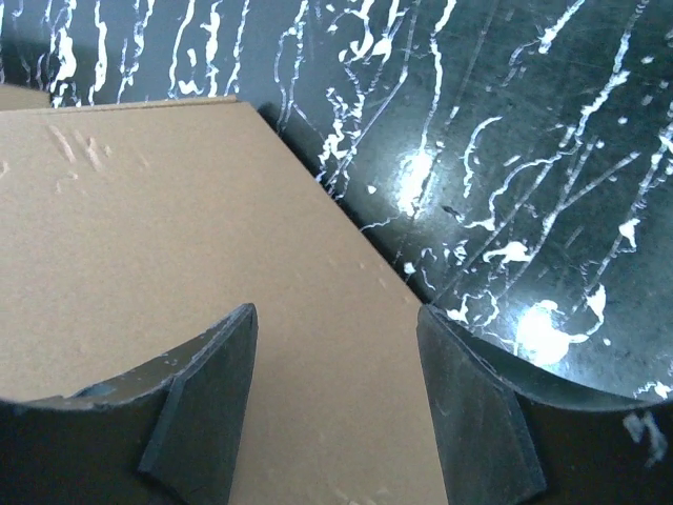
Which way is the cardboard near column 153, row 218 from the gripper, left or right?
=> left
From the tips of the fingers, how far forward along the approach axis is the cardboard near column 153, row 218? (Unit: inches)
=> 1.6 inches
